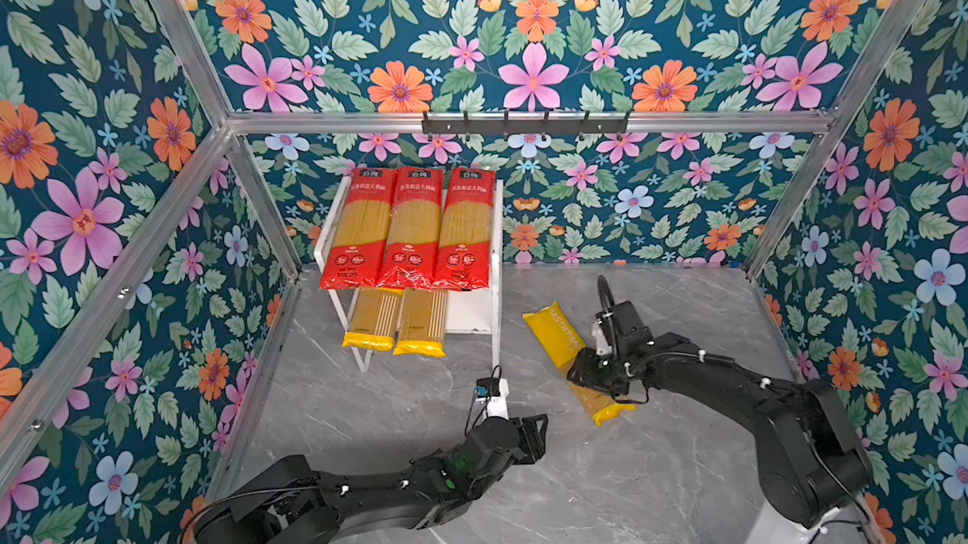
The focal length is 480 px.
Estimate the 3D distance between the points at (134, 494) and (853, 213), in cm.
135.3
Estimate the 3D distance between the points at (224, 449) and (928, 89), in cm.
140.9
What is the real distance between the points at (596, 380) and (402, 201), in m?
0.462
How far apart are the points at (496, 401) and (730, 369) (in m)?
0.351
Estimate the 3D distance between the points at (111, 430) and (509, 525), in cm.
63.9
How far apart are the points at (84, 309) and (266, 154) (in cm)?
51.1
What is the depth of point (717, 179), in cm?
107.3
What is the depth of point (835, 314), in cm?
97.9
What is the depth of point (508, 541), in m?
0.828
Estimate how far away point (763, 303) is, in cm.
121.4
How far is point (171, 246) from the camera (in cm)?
84.1
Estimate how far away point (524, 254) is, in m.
1.242
